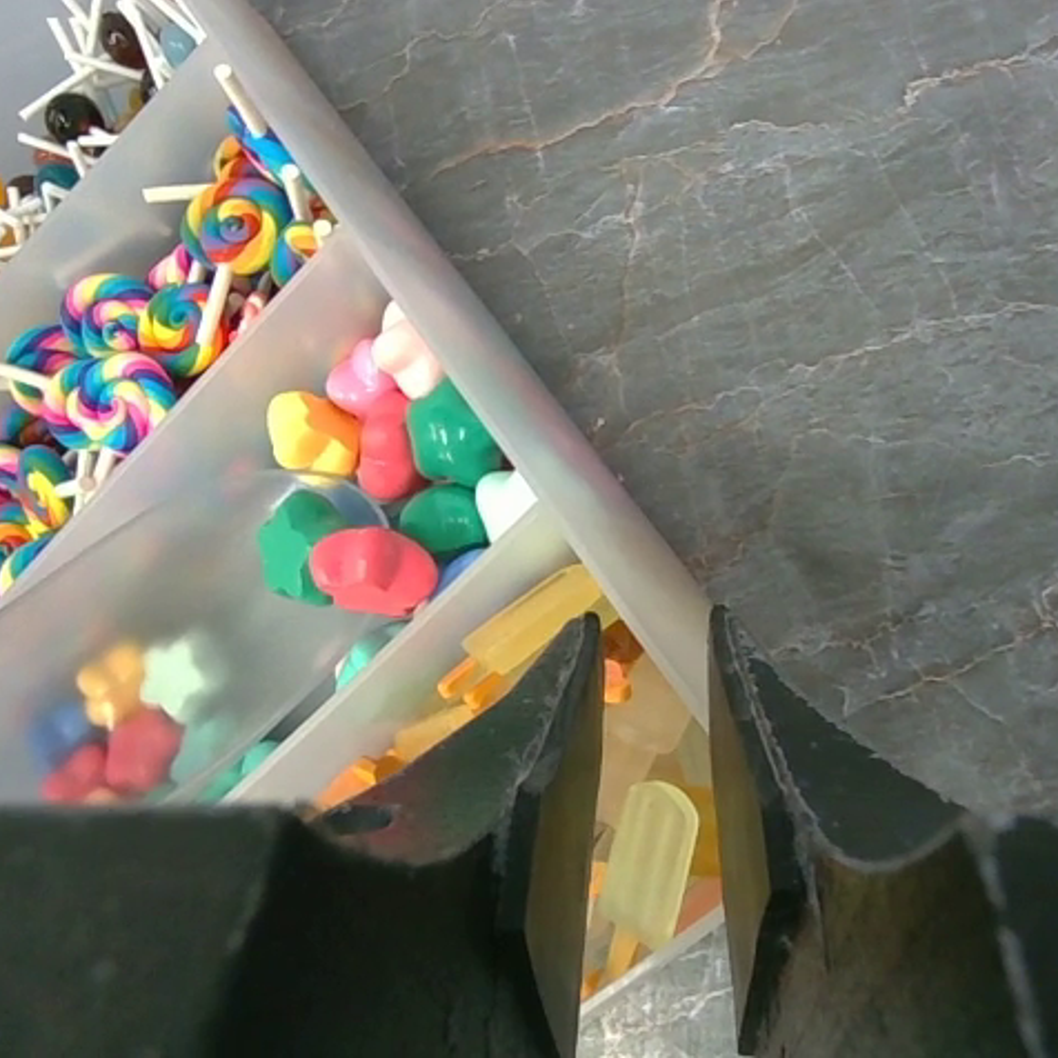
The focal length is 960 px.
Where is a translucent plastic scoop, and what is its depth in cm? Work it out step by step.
Position in the image: (652, 847)
Opposite edges: (622, 974), (669, 786)
Size in pixels = sqrt((669 - 622)^2 + (974 - 786)^2) = 194 px
Physical size ≈ 3.4 cm
Distance from the camera = focal length * physical size / size in pixels = 960 * 3.4 / 194 = 16.8 cm
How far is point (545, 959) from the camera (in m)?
0.073
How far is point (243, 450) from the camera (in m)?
0.220
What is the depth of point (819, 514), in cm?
20.4
